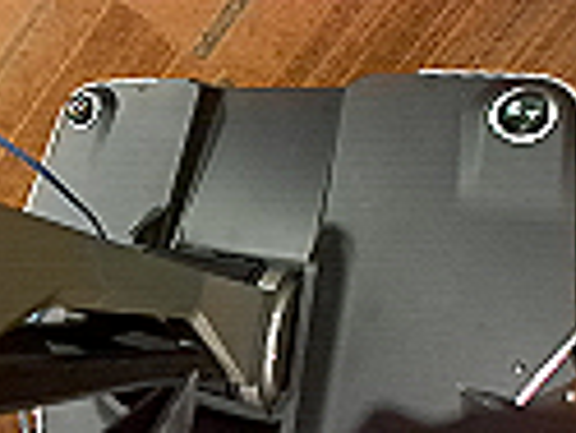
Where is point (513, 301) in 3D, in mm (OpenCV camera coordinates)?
(197, 75, 375)

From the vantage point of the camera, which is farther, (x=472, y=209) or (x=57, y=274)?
(x=472, y=209)

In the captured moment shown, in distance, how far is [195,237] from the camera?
1.669 ft

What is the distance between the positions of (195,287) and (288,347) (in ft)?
0.455

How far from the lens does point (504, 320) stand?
0.373 meters

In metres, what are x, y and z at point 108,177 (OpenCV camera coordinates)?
(-0.234, -0.051, 0.531)

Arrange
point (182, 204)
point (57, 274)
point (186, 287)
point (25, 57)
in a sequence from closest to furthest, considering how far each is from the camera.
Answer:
point (57, 274) → point (186, 287) → point (182, 204) → point (25, 57)

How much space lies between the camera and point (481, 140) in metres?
0.407

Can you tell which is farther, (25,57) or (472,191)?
(25,57)

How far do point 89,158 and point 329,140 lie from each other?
32.0 cm

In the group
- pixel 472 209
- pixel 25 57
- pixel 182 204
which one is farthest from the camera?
pixel 25 57

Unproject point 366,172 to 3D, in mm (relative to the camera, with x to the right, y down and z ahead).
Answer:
(79, -44, 425)

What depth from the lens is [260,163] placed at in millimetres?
501

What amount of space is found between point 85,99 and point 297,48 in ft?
1.322

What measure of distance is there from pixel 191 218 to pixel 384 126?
0.845 feet

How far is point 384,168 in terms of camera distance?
42.2 cm

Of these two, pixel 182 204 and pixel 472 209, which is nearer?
pixel 472 209

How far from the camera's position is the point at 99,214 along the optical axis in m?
0.516

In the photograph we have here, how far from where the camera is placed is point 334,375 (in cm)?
38.0

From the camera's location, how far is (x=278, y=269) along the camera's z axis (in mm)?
393

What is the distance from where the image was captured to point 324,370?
1.253 ft

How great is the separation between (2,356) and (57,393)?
0.030 m

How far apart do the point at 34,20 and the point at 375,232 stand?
102.6 cm
